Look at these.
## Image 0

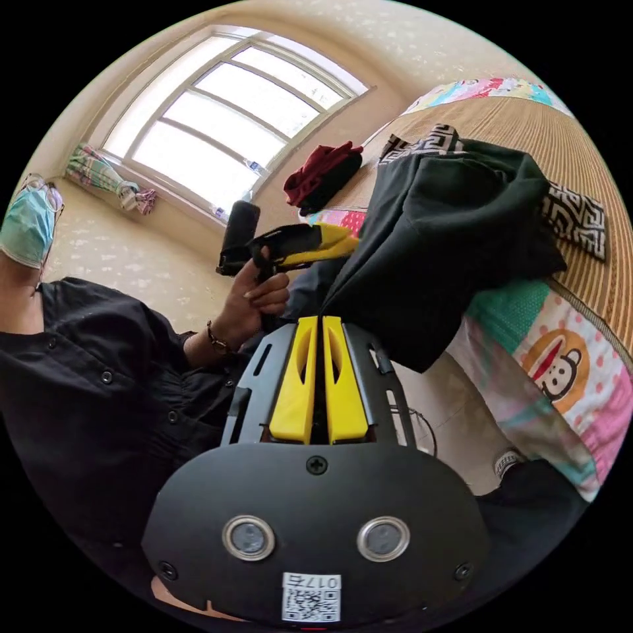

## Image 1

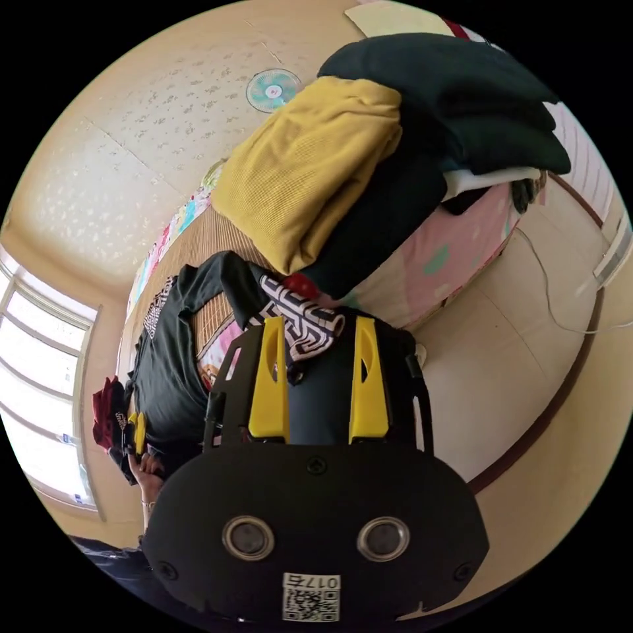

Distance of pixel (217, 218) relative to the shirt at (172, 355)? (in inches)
about 22.1 in
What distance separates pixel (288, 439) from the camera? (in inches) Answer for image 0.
about 2.3 in
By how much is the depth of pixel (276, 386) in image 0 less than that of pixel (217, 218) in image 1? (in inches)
21.9 in
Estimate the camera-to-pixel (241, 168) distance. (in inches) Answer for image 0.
about 49.3 in
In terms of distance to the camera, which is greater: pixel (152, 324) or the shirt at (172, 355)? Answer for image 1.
pixel (152, 324)
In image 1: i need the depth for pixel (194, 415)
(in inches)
about 15.0 in
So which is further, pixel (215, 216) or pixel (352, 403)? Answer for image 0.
pixel (215, 216)
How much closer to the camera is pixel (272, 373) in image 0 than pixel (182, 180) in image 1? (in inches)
42.8 in
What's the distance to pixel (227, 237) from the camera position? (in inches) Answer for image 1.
about 19.5 in
